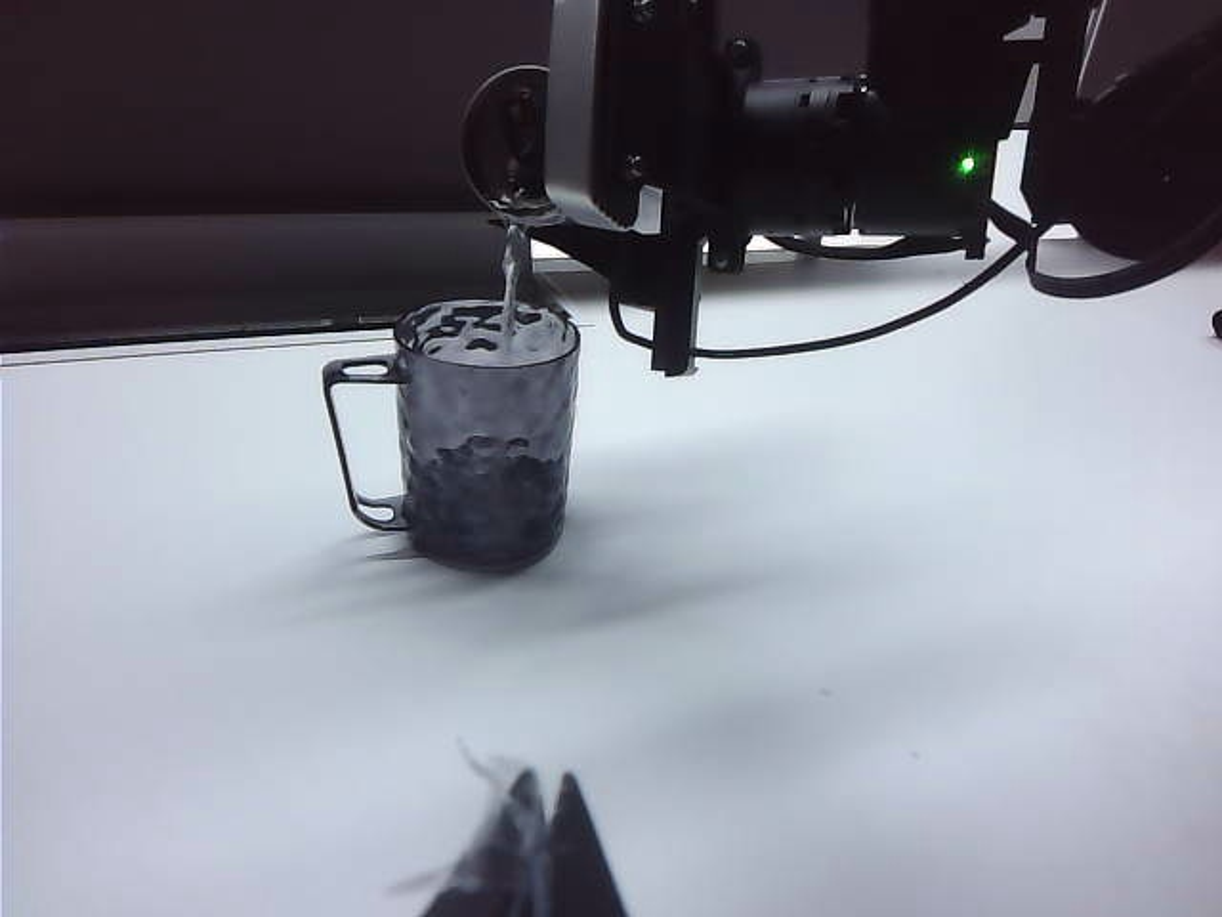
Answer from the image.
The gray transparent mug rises 3.8 inches from the tabletop.
